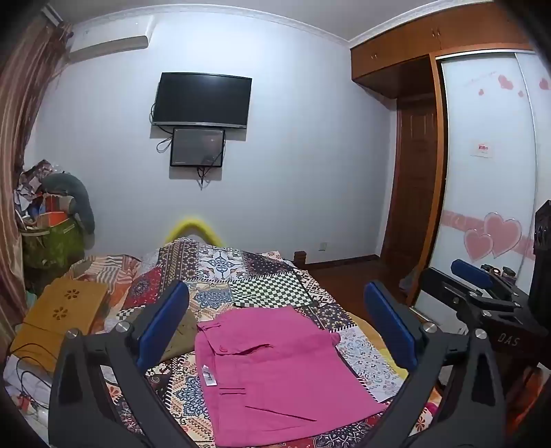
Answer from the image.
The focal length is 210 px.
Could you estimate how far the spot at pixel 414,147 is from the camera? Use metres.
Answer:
That's 1.81m.
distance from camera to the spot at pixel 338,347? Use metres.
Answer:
The camera is 0.46m from the spot at pixel 338,347.
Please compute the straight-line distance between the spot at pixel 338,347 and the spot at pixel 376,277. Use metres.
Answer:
About 1.80m, straight-line.
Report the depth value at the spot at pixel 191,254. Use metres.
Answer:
Depth: 0.84m.
